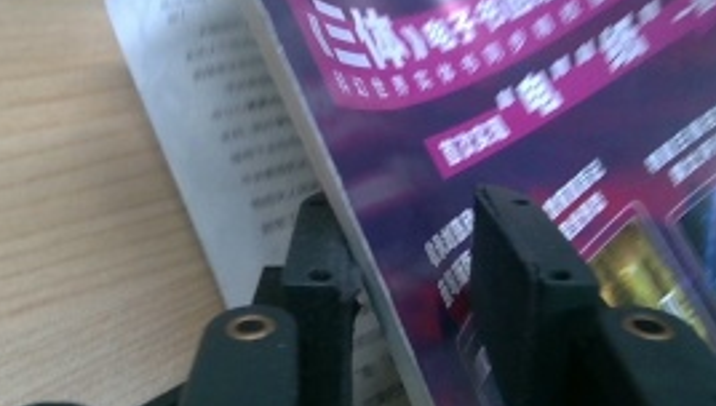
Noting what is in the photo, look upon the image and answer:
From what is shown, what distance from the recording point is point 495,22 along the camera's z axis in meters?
0.159

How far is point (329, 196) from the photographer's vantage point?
0.100 m

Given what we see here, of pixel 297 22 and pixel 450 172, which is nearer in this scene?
pixel 297 22

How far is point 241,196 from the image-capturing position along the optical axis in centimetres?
16.9

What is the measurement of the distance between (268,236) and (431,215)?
6.1 cm

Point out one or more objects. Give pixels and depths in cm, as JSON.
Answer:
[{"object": "white inner page", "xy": [212, 110], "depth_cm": 17.8}]

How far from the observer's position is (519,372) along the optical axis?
0.260ft

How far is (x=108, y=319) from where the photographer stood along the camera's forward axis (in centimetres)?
13.7

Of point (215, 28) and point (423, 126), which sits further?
point (215, 28)

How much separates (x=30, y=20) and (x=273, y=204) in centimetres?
10.5

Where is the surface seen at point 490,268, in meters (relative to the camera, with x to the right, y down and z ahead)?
(0.021, 0.010, 0.092)

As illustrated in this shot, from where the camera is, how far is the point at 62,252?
0.470ft

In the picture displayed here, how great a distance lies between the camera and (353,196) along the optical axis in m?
0.098

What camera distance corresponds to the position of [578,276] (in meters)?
0.076

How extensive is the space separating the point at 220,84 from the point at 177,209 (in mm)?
45

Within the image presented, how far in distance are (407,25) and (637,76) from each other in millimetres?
68

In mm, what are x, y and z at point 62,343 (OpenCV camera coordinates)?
(-67, 32, 130)
